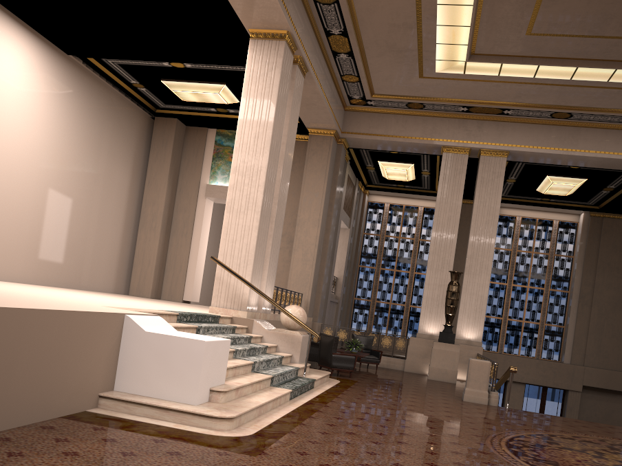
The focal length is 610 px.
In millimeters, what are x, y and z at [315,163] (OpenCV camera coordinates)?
(121, -1931, 17251)

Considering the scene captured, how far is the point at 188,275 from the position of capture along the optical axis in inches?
719

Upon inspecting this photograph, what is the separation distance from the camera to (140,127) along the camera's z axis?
18.0m

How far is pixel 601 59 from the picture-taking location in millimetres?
13443

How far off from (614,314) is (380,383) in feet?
45.1

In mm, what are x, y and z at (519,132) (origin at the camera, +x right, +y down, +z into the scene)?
(5613, -2672, 16842)

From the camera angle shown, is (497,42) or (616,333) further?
(616,333)

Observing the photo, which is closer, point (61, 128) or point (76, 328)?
point (76, 328)

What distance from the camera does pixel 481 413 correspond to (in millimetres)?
9750

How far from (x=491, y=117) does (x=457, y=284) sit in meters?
4.87

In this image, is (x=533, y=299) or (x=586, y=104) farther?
(x=533, y=299)

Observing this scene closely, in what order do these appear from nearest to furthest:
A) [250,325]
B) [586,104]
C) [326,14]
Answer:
[250,325] < [326,14] < [586,104]

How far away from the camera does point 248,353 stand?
30.0 feet

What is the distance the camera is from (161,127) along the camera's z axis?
18.3 m

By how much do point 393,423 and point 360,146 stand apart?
39.3 ft

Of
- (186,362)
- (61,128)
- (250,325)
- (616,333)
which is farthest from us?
(616,333)

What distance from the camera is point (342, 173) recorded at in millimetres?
18409

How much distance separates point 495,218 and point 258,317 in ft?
26.6

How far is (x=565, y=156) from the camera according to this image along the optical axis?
16.7 meters

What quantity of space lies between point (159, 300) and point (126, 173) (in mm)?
3755

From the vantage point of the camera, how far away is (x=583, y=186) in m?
20.0

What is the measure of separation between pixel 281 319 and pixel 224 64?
19.8ft

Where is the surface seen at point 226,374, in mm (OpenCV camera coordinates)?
(-1042, 1729, 7280)
